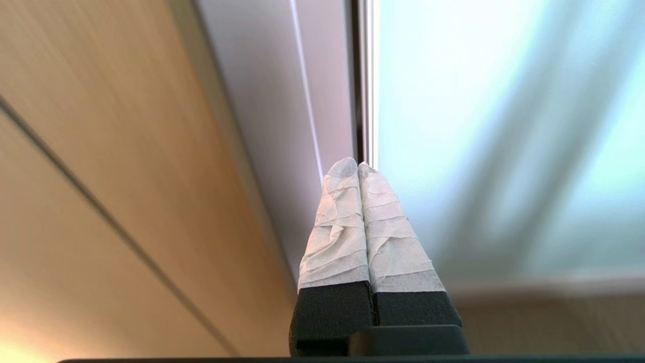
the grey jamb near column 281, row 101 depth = 368 millimeters
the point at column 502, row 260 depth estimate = 736 millimeters
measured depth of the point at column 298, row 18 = 320 millimeters
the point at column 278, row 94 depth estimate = 362 millimeters
